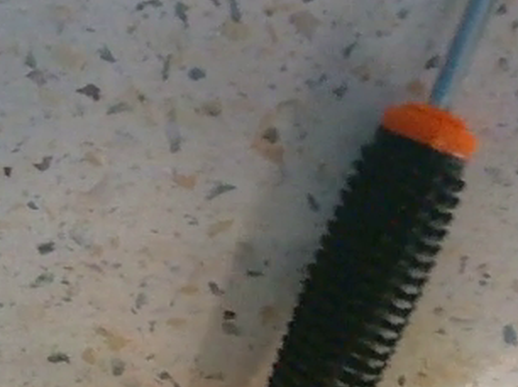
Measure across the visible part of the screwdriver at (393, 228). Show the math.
True span ≈ 1.3 cm
Endpoints: (338, 204), (439, 249)
Span in pixels = sqrt((439 - 338)^2 + (249 - 204)^2) = 111 px
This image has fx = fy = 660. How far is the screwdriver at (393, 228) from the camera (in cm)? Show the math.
Distance = focal length * true span / span in pixels = 660 * 1.3 / 111 = 7.7 cm
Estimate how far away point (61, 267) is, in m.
0.088
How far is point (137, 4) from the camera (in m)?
0.079
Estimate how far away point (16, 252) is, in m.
0.087
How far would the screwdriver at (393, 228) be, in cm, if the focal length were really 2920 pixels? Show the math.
Distance = focal length * true span / span in pixels = 2920 * 1.3 / 111 = 34.2 cm
